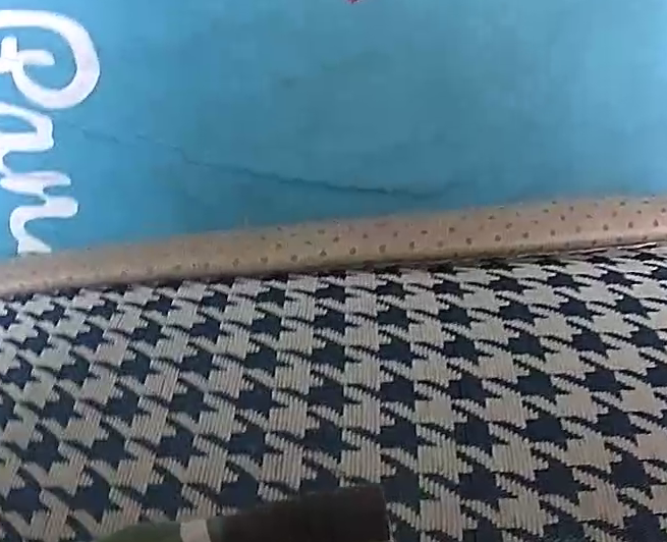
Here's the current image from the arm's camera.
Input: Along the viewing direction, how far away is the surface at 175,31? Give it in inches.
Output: Around 14.3 in.
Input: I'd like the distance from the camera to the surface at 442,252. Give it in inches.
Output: 13.9 in or so.
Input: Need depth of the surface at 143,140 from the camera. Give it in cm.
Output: The surface at 143,140 sits about 37.5 cm away.
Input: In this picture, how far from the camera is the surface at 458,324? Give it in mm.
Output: 308 mm or so.
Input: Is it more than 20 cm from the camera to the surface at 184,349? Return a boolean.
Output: true
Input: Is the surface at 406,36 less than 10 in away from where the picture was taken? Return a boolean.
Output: false
